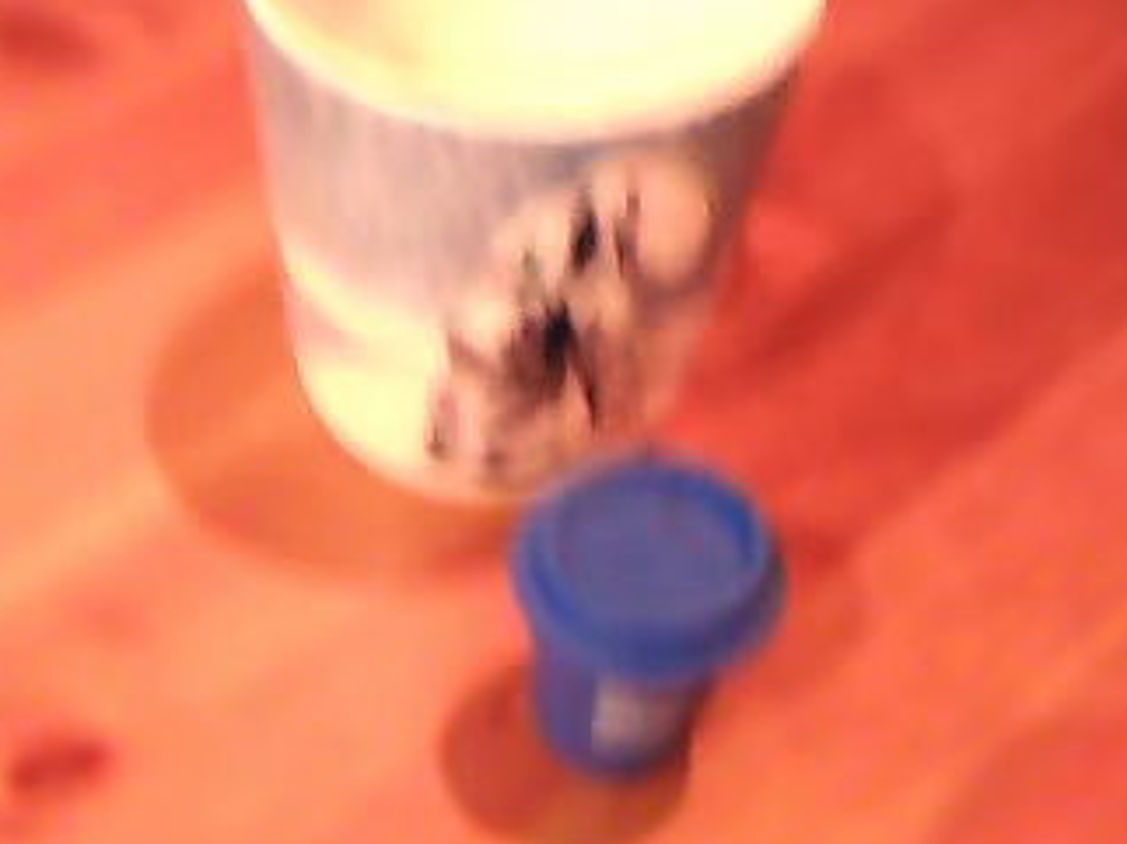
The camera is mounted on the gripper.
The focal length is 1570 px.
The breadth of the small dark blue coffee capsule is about 34 millimeters.
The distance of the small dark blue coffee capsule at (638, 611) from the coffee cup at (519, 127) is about 63 millimeters.
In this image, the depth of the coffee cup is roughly 201 millimeters.
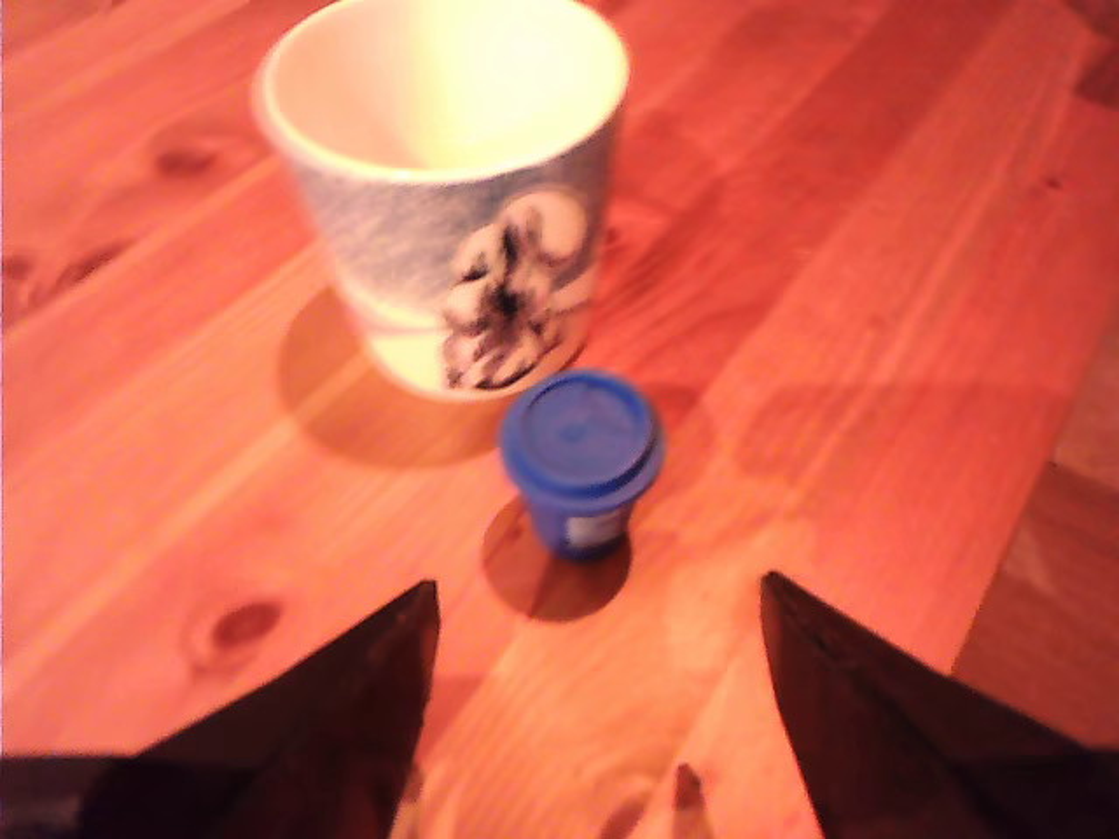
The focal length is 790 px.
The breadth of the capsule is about 35 millimeters.
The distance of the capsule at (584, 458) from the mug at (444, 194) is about 62 millimeters.
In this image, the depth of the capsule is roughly 167 millimeters.
